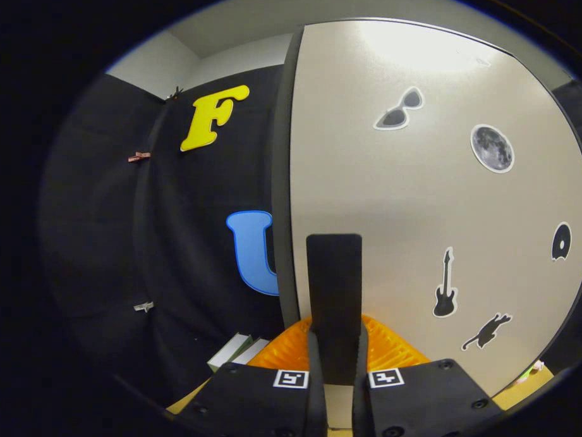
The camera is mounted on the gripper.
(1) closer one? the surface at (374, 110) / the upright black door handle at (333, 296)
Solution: The upright black door handle at (333, 296).
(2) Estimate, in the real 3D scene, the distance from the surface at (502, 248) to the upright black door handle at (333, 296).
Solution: 142 millimetres.
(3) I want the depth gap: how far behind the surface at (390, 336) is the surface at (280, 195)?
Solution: 54 millimetres.
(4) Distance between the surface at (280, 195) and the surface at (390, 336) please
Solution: 127 millimetres.
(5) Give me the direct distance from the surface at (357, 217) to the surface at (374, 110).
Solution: 91 millimetres.
